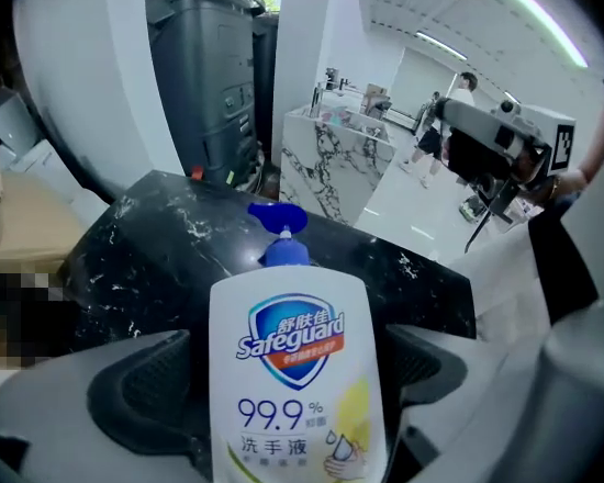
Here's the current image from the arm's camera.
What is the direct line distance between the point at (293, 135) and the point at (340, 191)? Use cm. Looks like 32.9 centimeters.
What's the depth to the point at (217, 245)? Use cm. Close to 14.3 centimeters.
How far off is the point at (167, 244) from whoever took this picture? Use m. Close to 0.135 meters.
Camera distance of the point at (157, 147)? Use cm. That's 33.3 centimeters.
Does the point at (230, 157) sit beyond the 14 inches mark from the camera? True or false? True.
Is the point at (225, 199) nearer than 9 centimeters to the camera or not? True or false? False.
